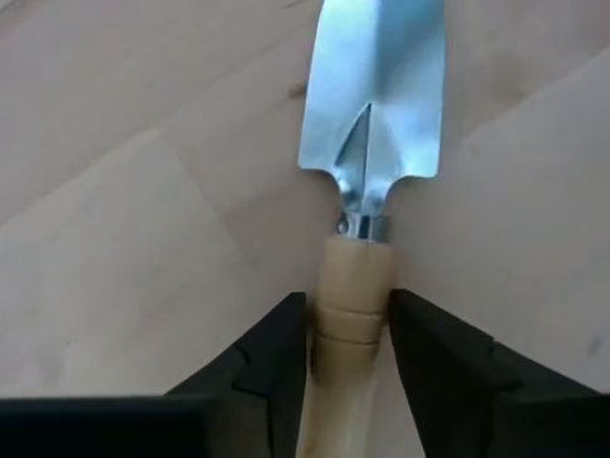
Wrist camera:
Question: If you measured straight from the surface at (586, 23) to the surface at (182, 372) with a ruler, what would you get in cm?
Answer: 13.3 centimetres.

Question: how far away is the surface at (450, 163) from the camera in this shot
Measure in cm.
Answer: 10.1 centimetres.

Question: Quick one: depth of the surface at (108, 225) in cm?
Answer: 10.2 centimetres.

